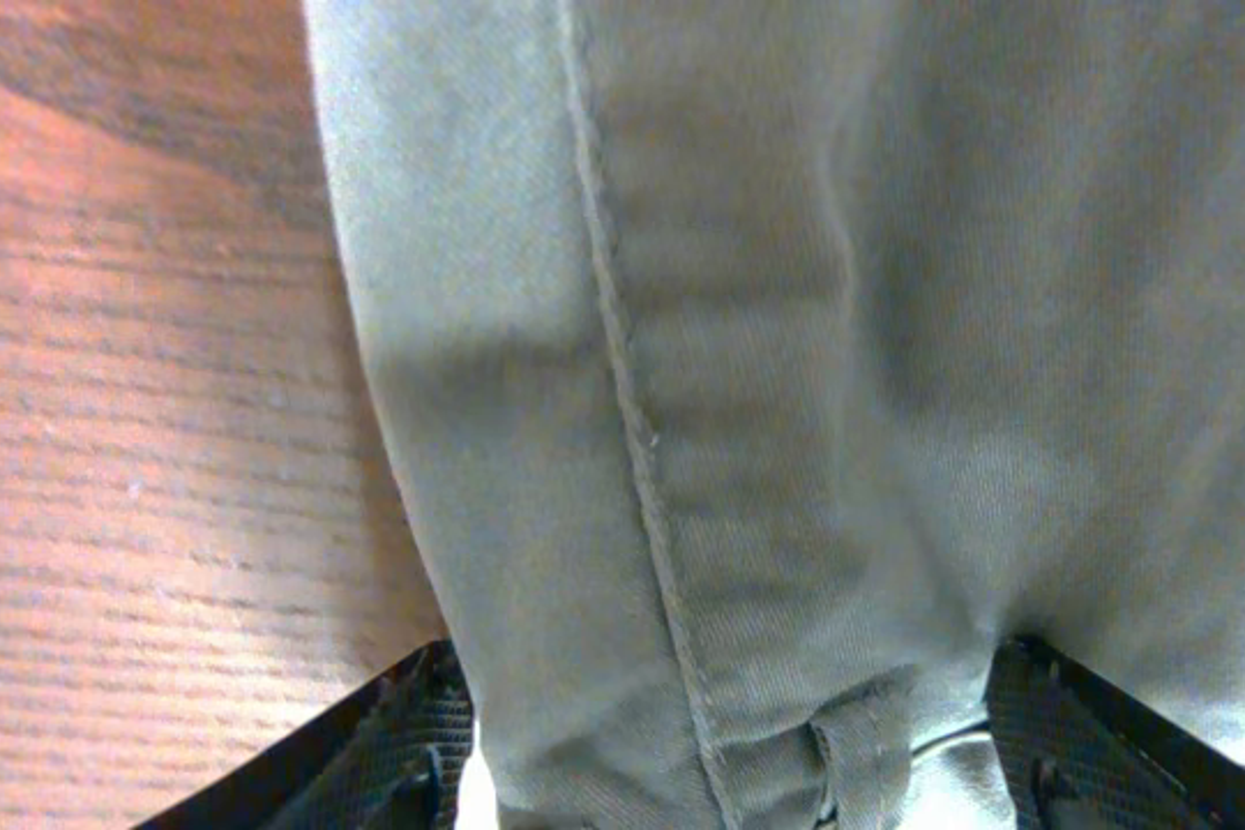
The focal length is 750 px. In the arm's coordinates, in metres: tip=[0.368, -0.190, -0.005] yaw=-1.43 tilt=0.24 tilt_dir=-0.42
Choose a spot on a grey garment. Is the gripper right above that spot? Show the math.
Grey garment: pixel (909, 314)
Going straight down, the gripper lands at: (726, 681)
Error right in the picture ~ 0.018 m
Error up in the picture ~ 0.047 m
Picture right, in the arm's axes = (cos(yaw), sin(yaw)) = (cos(-1.43), sin(-1.43)) = (0.140, -0.990)
Picture up, in the arm's axes = (-sin(yaw), cos(yaw)) = (0.990, 0.140)
Move = error right * picture right + error up * picture up = 0.018 * (0.140, -0.990) + 0.047 * (0.990, 0.140) = (0.049, -0.011) m
New position = tip + move = (0.368, -0.190) + (0.049, -0.011) = (0.417, -0.201) m
Distance to move = sqrt(0.049**2 + (-0.011)**2) = 0.050 m
Lined up (within 0.02 m)? 0.050 >= 0.02, so no
